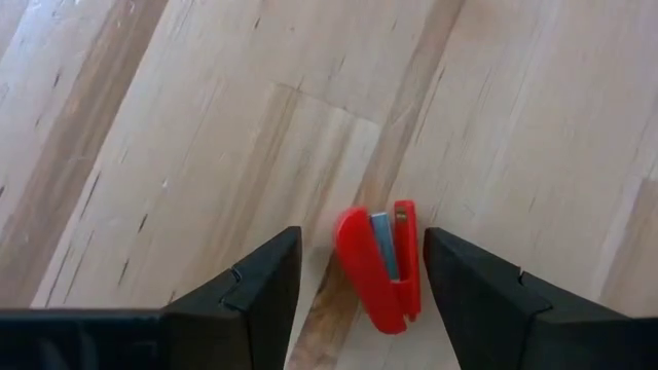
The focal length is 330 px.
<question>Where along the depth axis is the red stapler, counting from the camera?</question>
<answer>104 mm</answer>
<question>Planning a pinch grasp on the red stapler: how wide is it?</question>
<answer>25 mm</answer>
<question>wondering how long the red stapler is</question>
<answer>37 mm</answer>
